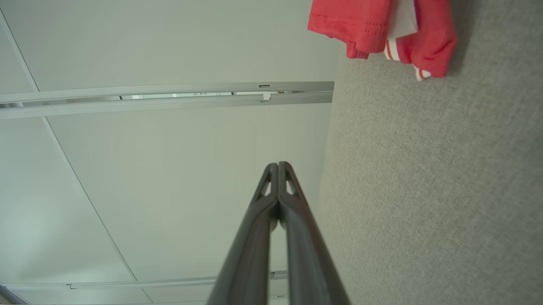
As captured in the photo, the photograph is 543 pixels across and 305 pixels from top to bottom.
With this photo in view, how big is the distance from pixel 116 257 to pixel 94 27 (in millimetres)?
916

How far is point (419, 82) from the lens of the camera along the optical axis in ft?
0.54

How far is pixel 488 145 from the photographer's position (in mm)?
116

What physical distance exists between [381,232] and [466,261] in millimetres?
94

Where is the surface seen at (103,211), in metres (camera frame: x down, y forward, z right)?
(0.237, 0.792, -0.658)

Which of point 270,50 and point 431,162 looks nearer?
point 431,162

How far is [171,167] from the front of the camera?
2.441ft

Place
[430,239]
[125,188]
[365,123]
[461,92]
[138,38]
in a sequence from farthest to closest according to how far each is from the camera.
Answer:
[125,188]
[138,38]
[365,123]
[430,239]
[461,92]

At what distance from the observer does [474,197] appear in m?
0.12

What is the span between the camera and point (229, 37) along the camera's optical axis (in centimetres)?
58.8

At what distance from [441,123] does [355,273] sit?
236mm

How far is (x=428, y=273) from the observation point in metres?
0.16

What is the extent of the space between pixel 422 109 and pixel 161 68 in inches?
26.63

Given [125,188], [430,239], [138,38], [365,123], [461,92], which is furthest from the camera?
[125,188]

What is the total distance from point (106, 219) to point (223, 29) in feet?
2.77

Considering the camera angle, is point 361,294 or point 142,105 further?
point 142,105

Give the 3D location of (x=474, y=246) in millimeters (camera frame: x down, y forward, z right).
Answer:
(61, 125, 130)

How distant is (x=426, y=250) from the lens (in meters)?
0.16

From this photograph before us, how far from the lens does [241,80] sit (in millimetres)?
649

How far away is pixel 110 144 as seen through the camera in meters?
0.69

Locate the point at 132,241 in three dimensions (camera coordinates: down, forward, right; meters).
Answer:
(0.392, 0.875, -0.595)

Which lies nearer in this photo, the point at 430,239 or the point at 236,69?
the point at 430,239

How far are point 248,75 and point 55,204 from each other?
884 mm
